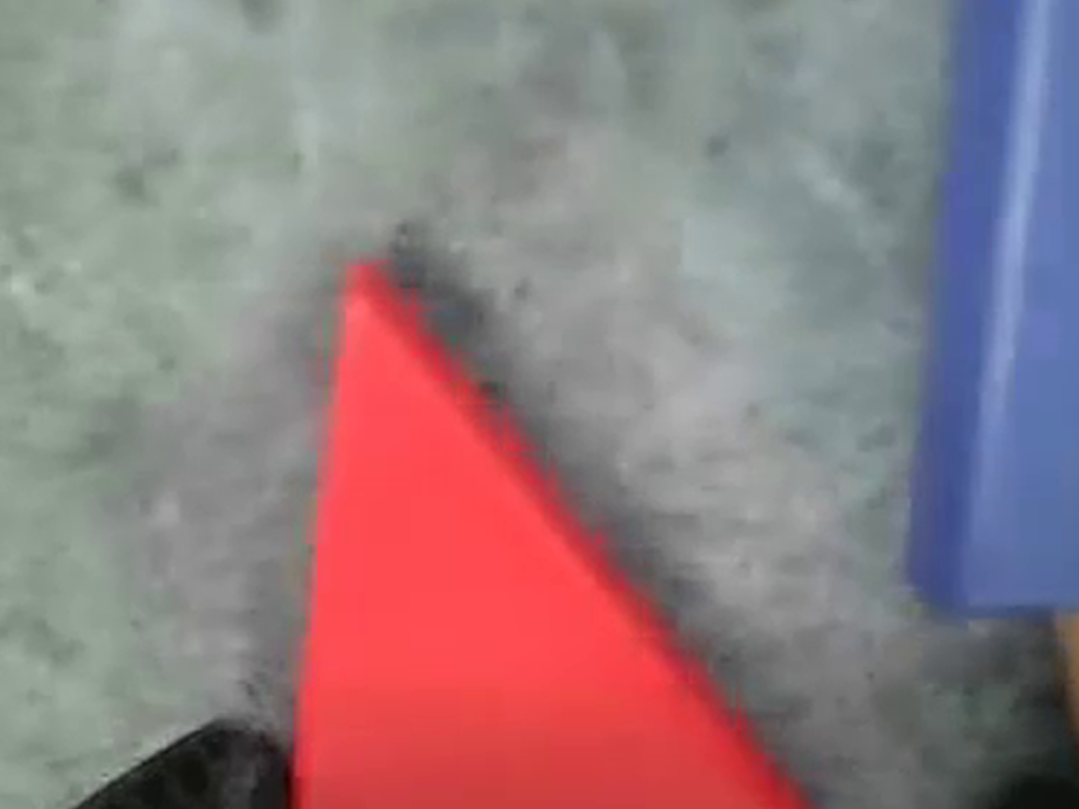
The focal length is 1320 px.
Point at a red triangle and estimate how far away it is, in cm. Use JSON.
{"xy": [492, 752], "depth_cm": 11.1}
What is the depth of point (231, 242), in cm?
10.2
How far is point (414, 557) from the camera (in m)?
0.103
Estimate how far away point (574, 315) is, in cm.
10.4
